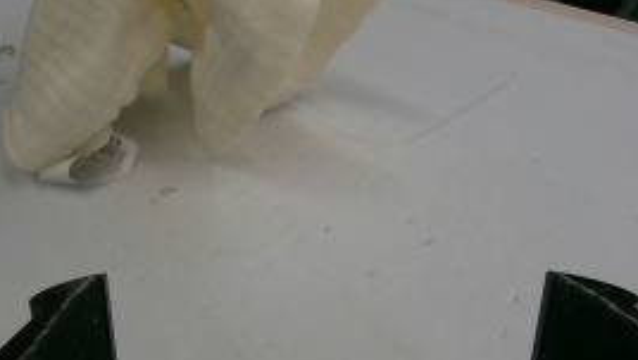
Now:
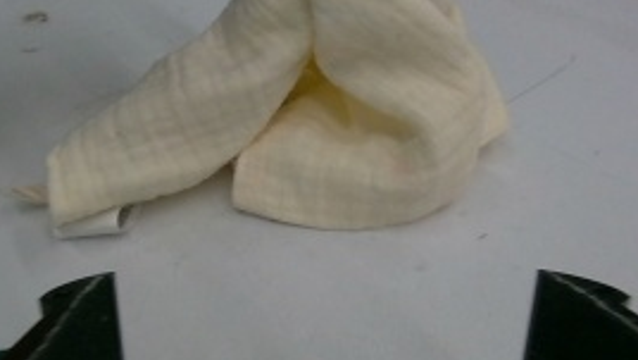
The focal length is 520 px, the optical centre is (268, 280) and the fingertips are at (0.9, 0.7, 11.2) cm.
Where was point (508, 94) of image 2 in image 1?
[453, 109]
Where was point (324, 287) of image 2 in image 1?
[280, 295]
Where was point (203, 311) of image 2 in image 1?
[166, 320]
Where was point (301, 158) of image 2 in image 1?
[244, 171]
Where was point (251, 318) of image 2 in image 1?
[211, 326]
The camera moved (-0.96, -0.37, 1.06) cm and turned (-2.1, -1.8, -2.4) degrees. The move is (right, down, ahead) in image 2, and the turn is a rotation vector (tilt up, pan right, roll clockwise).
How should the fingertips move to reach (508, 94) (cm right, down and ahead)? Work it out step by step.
Match in image 1: (453, 109)
Lens distortion: small
Corrected for the turn = (453, 109) rotated by (2.1, 1.8, 2.4) degrees = (482, 94)
Shift in x = 482 - 508 = -26 px
Pixels from centre = 482 - 268 = 214 px
Depth = (focal length · move right - pixels from centre · move ahead) / shift = (520 · (-0.96) - 214 · 1.06) / (-26) = (-499.2 - 226.84) / (-26) = -726.04 / (-26) = 27.9 cm
Right of the camera ≈ 13.0 cm
Down from the camera ≈ -10.1 cm
Offset = (right, down, depth) - fingertips = (13.0, -10.1, 27.9) - (0.9, 0.7, 11.2) = (12.1, -10.8, 16.7) cm
Is that point where the fingertips would close? no
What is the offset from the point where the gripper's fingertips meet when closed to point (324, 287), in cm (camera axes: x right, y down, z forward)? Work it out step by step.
Match in image 1: (280, 295)
Lens distortion: small
Corrected for the turn = (280, 295) rotated by (2.1, 1.8, 2.4) degrees = (296, 277)
Shift in x = 296 - 324 = -28 px
Pixels from centre = 296 - 268 = 28 px
Depth = (focal length · move right - pixels from centre · move ahead) / shift = (520 · (-0.96) - 28 · 1.06) / (-28) = (-499.2 - 29.68) / (-28) = -528.88 / (-28) = 18.9 cm
Right of the camera = (x - centre x) · depth / focal length = (324 - 268) · 18.9 / 520 = 2.0 cm
Down from the camera = (y - centre y) · depth / focal length = (287 - 280) · 18.9 / 520 = 0.3 cm
Offset = (right, down, depth) - fingertips = (2.0, 0.3, 18.9) - (0.9, 0.7, 11.2) = (1.1, -0.4, 7.7) cm
Is that point where the fingertips would close? no
